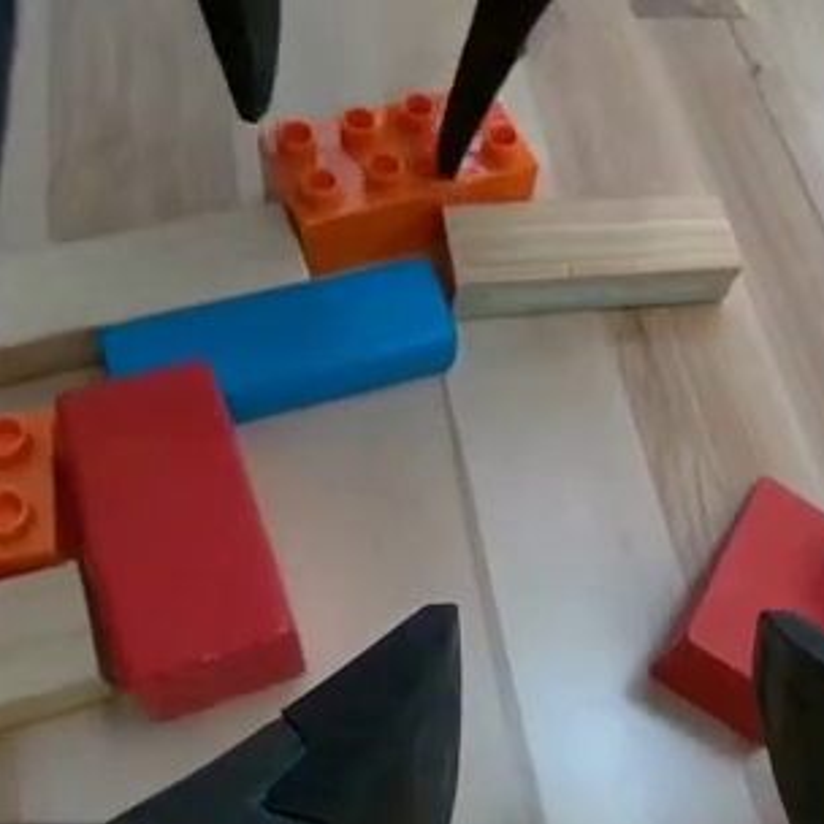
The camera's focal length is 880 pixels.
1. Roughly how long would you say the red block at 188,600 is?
Approx. 63 millimeters.
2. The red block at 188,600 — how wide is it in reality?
Approx. 30 millimeters.
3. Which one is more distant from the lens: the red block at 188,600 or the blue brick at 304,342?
The blue brick.
